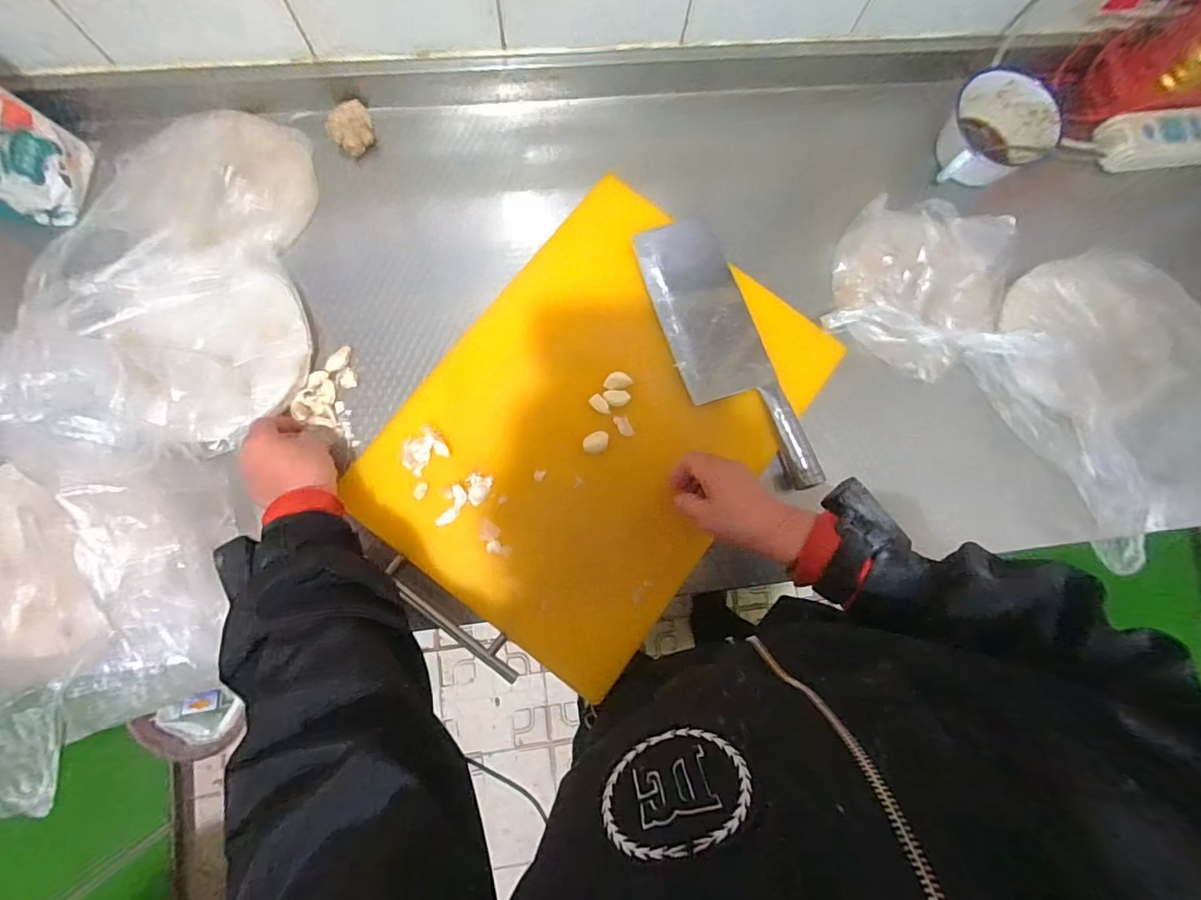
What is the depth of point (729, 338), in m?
0.54
